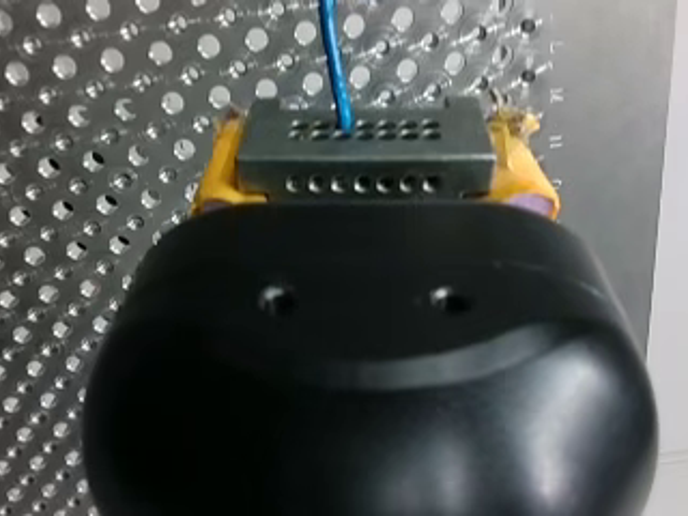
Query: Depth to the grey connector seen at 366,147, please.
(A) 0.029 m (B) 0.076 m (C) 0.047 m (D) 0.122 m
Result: D
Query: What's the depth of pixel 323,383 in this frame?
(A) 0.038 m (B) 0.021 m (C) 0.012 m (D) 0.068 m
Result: D
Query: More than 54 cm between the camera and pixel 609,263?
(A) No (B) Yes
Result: A
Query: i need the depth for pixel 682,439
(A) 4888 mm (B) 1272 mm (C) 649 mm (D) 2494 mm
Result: B
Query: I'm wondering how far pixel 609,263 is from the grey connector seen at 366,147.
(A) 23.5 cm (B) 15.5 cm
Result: A
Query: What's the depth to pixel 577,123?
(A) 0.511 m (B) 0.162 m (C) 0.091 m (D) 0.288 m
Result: D
